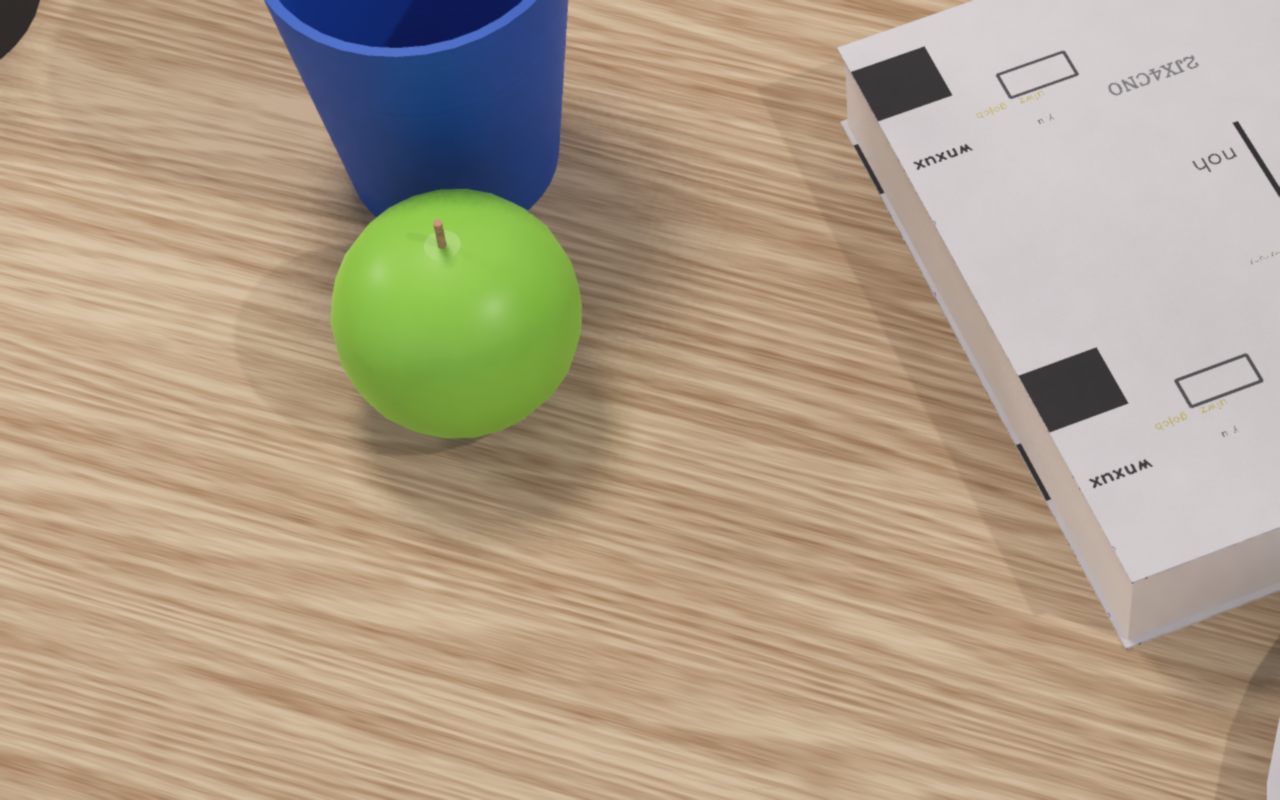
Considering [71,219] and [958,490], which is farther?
[71,219]

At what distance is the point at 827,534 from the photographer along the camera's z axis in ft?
2.99

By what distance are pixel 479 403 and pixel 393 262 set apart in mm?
44

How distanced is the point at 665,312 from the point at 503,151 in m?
0.07

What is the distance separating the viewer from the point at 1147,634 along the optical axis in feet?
2.91

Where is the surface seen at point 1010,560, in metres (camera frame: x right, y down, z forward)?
(0.100, 0.043, 0.903)

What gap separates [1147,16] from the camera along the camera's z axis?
960 millimetres

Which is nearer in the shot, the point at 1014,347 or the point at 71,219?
the point at 1014,347

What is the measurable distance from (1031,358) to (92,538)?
265 millimetres

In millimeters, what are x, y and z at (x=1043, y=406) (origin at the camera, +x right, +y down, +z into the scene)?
(107, 2, 888)

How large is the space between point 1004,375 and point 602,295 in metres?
0.12

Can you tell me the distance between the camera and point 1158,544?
33.93 inches

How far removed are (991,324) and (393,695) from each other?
0.19 m

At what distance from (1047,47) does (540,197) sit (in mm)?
155

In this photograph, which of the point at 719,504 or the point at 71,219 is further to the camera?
the point at 71,219

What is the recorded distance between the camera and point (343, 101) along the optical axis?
91.9 cm

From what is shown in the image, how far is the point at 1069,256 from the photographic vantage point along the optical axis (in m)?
0.92

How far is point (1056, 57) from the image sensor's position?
954 mm

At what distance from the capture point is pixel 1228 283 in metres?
0.91

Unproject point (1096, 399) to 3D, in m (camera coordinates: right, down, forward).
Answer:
(0.122, 0.000, 0.888)

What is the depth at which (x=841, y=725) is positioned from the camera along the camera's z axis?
0.88 meters
